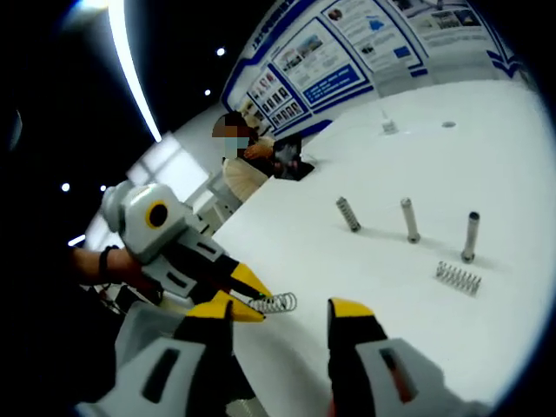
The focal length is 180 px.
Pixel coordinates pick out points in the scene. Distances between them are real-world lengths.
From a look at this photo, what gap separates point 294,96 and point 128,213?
312.0cm

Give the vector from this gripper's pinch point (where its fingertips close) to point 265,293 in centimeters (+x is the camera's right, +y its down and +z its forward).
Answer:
(-1.8, 1.0, 3.1)

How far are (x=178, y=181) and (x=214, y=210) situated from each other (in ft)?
8.207

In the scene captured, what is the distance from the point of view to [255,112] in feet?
11.574

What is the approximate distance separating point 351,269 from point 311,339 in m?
0.095

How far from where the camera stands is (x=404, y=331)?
108 millimetres

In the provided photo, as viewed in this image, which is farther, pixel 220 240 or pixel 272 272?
pixel 220 240

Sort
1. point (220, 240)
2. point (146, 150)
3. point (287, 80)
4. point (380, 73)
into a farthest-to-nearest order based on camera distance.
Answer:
1. point (146, 150)
2. point (287, 80)
3. point (380, 73)
4. point (220, 240)

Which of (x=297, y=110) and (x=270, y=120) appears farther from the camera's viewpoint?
(x=270, y=120)

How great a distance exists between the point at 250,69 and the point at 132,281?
12.006 ft

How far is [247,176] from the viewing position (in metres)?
0.931

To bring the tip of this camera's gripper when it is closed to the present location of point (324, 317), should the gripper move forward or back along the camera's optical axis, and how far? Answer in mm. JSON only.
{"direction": "forward", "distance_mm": 51}

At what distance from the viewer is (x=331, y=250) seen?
0.824 feet

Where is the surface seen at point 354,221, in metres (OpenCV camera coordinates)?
(0.101, 0.008, 0.239)

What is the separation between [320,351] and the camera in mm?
145

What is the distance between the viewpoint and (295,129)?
319.3 centimetres

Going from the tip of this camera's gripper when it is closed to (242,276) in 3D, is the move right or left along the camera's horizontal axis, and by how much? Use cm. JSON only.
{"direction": "left", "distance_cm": 4.0}

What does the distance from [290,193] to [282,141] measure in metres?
0.225

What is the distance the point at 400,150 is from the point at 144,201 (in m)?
0.439

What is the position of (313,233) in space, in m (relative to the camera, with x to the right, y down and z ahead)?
(0.055, 0.031, 0.309)

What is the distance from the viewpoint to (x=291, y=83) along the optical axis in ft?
7.664

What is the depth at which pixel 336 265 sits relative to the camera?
0.224 meters

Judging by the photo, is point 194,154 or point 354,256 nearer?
point 354,256

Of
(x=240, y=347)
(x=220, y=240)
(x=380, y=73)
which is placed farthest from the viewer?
(x=380, y=73)

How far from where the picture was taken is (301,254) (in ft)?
0.949

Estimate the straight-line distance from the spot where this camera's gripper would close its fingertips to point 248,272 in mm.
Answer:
55

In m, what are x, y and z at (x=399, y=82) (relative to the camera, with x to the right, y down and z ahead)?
(1.128, -1.266, 1.113)
